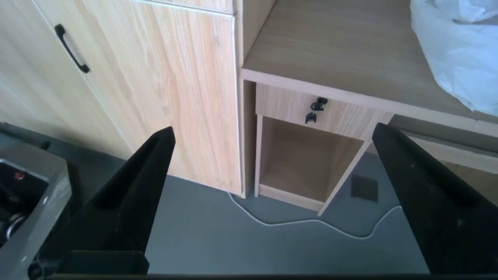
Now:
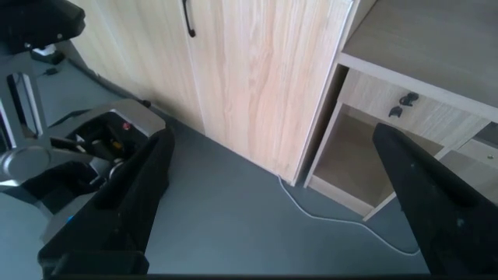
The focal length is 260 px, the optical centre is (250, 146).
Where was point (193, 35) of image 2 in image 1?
[86, 70]
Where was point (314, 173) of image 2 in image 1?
[261, 183]
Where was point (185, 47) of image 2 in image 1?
[85, 84]
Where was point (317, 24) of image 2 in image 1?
[208, 44]
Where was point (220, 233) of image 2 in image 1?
[176, 268]
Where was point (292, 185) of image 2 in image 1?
[243, 197]
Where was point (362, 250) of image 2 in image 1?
[322, 246]
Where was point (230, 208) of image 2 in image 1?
[183, 238]
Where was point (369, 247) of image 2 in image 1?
[328, 241]
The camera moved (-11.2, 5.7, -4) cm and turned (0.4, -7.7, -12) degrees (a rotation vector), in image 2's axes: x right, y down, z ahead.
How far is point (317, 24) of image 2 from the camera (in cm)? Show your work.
In image 1: (208, 44)
Lens distortion: small
With the camera's turn undone = (208, 44) rotated by (-0.4, 7.7, 12) degrees = (265, 44)
Shift in x = 265 − 317 = -52 px
Pixels from centre = 265 − 250 = 15 px
Depth = (focal length × move right − pixels from centre × move ahead) ÷ shift = (260 × (-11.2) − 15 × (-4)) ÷ (-52) = (-2912 − (-60)) ÷ (-52) = -2852 ÷ (-52) = 54.8 cm
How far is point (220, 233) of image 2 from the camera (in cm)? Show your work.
In image 1: (176, 268)
Lens distortion: small
With the camera's turn undone = (176, 268) rotated by (-0.4, 7.7, 12) degrees = (189, 252)
Shift in x = 189 − 220 = -31 px
Pixels from centre = 189 − 250 = -61 px
Depth = (focal length × move right − pixels from centre × move ahead) ÷ shift = (260 × (-11.2) − (-61) × (-4)) ÷ (-31) = (-2912 − 244) ÷ (-31) = -3156 ÷ (-31) = 101.8 cm
